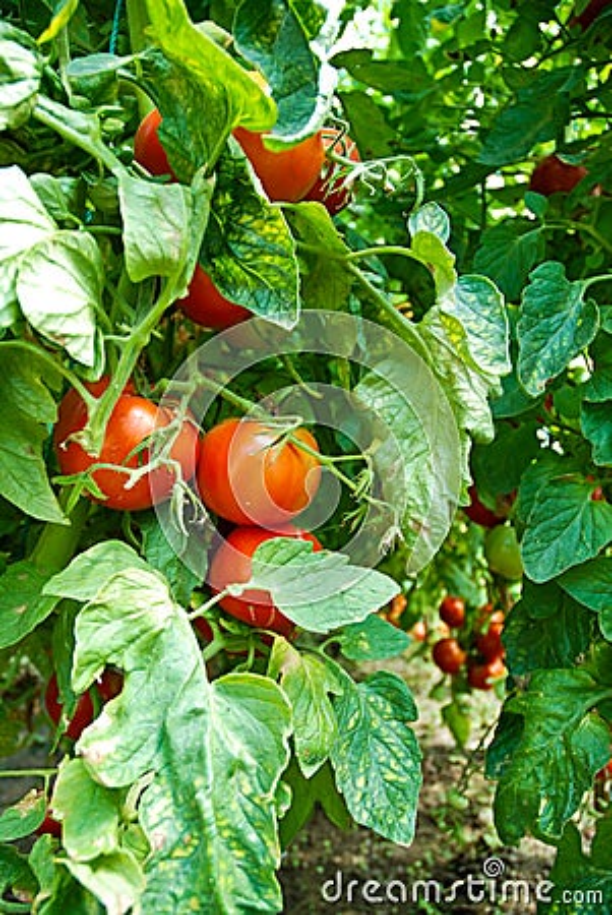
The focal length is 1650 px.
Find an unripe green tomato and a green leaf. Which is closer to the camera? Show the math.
Unripe green tomato: at (503, 552), depth ≈ 160.1 cm
Green leaf: at (251, 247), depth ≈ 77.1 cm
Comparison: 77.1 < 160.1
Closer: green leaf
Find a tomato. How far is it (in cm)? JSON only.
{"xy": [123, 448], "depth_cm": 80.1}
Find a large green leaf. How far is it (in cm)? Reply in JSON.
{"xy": [379, 755], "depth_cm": 86.3}
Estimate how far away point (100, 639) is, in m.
0.708
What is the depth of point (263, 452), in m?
0.831
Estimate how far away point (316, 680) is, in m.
0.838
